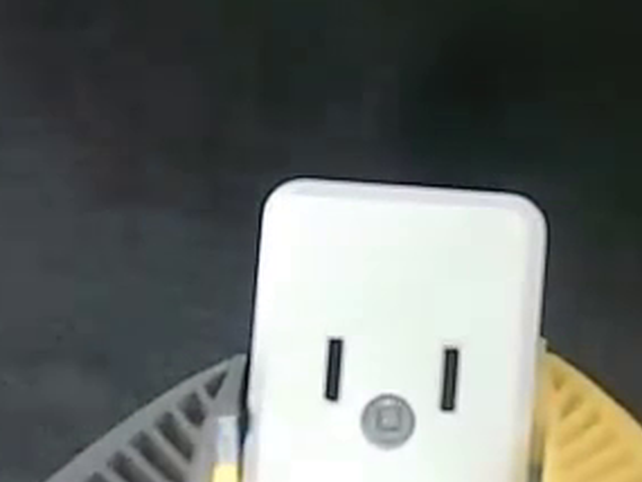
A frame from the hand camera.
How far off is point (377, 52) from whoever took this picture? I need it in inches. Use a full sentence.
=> Along the camera's viewing axis, point (377, 52) is 5.6 in out.
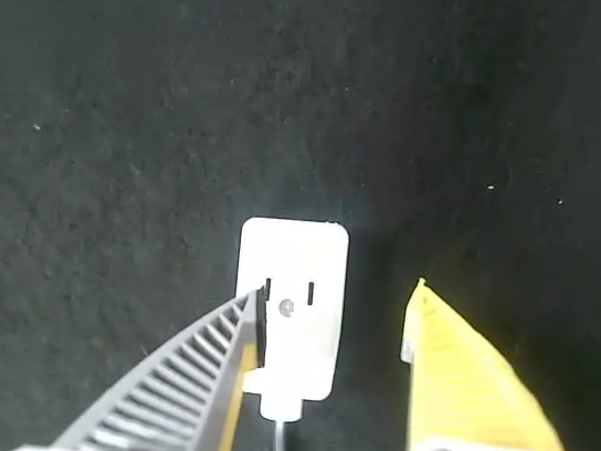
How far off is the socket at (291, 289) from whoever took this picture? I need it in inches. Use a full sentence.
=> Along the camera's viewing axis, the socket at (291, 289) is 5.3 in out.
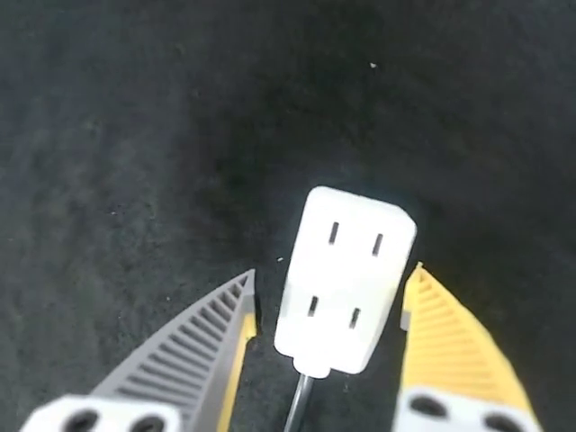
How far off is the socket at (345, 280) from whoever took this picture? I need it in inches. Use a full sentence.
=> Along the camera's viewing axis, the socket at (345, 280) is 4.5 in out.
